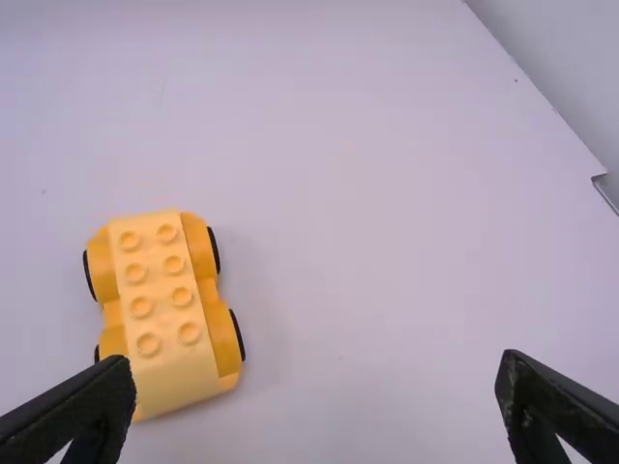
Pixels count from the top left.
Comparing the surface at [588, 66] and the surface at [130, 321], the smaller distance from the camera belongs to the surface at [130, 321].
The photo places the surface at [126, 220] at a depth of 173 mm.
distance from the surface at [109, 22] to the surface at [111, 251] is roughly 224 mm
Comparing the surface at [109, 22] and the surface at [508, 383], the smaller distance from the camera belongs to the surface at [508, 383].
